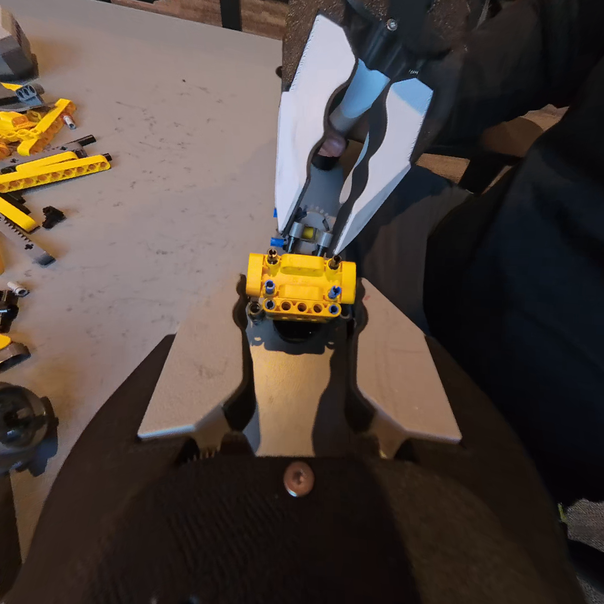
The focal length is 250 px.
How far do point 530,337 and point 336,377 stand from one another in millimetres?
163

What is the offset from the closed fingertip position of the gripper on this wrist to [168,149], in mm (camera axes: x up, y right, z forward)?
(120, -118, 72)

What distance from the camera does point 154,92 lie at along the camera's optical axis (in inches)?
9.96

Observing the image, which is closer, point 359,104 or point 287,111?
point 287,111

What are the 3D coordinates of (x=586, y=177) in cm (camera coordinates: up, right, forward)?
(9.3, 21.2, 18.9)

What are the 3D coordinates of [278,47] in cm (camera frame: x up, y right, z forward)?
(32.5, -3.0, 32.4)

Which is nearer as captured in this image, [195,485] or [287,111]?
[195,485]

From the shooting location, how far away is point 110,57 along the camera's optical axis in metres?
0.266

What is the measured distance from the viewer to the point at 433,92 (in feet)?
0.442

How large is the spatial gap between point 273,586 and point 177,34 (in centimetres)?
47.2

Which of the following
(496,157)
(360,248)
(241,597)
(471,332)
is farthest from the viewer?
(496,157)

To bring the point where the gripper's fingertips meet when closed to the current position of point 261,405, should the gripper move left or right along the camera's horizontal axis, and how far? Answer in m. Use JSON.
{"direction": "left", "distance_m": 0.024}

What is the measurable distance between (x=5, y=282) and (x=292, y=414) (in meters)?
0.195

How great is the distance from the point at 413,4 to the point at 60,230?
0.249 metres

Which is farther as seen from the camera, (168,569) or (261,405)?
(261,405)

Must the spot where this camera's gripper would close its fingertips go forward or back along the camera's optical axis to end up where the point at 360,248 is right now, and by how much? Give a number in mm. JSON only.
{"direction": "forward", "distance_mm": 171}

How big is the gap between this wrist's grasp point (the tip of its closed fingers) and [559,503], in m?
0.344

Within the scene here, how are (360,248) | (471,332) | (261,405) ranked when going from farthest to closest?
(360,248) > (471,332) > (261,405)

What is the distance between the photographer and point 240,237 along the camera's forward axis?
0.647ft

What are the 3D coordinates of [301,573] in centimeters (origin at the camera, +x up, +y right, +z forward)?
(-4.2, 0.0, 3.9)

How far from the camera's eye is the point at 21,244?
0.161 meters

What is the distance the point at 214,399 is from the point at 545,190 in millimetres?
288

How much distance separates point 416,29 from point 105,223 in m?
0.223

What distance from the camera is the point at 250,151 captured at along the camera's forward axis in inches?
9.38

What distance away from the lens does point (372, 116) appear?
0.462ft

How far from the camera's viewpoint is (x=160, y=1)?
147.1cm

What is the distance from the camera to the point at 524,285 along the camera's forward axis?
0.662ft
